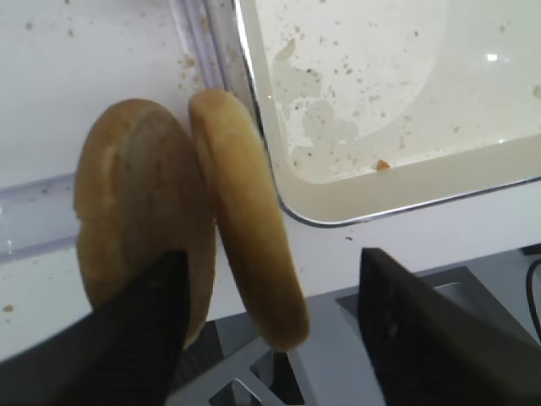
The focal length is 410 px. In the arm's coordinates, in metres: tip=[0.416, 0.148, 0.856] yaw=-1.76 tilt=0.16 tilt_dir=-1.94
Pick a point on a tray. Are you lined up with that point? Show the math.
Tray: pixel (406, 190)
Going straight down, the gripper lands at: (275, 278)
Gap right in the image ≈ 0.073 m
Gap up in the image ≈ -0.005 m, after correcting for the viewing angle (in raw pixels, the point is above the landing spot)
Image right, in the arm's axes = (cos(yaw), sin(yaw)) = (cos(-1.76), sin(-1.76)) = (-0.188, -0.982)
Image up, in the arm's axes = (-sin(yaw), cos(yaw)) = (0.982, -0.188)
Move = gap right × image right + gap up × image up = 0.073 × (-0.188, -0.982) + (-0.005) × (0.982, -0.188) = (-0.019, -0.071) m
New position = tip + move = (0.416, 0.148) + (-0.019, -0.071) = (0.397, 0.077) m
Length of the move = √((-0.019)² + (-0.071)²) = 0.073 m
Lined up (within 0.02 m)? 0.073 ≥ 0.02, so no
